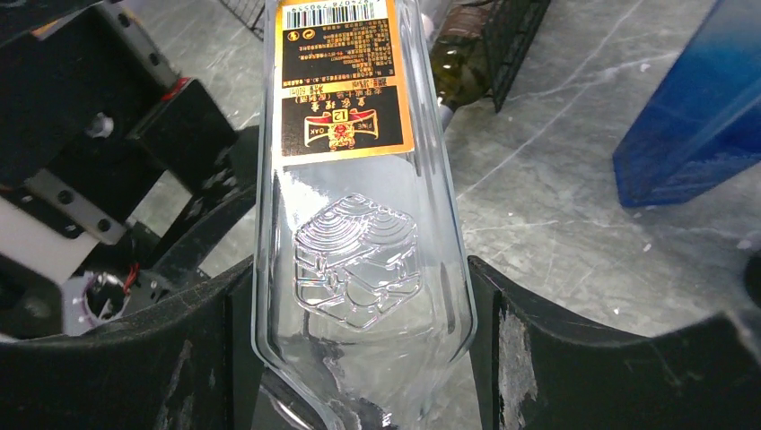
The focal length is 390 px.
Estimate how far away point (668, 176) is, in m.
0.278
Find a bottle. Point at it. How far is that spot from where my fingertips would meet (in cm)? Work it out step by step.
Where the fingertips would meet: pixel (372, 262), depth ~ 14.9 cm
Bottle: pixel (363, 318), depth ~ 10.7 cm
Ahead = object depth - fingertip depth = 10.7 - 14.9 = -4.2 cm
Right of the fingertips ~ -0.1 cm
Down from the fingertips ~ 1.0 cm
Straight-line distance = sqrt(ahead**2 + right**2 + down**2) = sqrt((-4.2)**2 + (-0.1)**2 + 1.0**2) = 4.3 cm
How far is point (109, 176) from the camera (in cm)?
17.8
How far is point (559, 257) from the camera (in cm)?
39.0
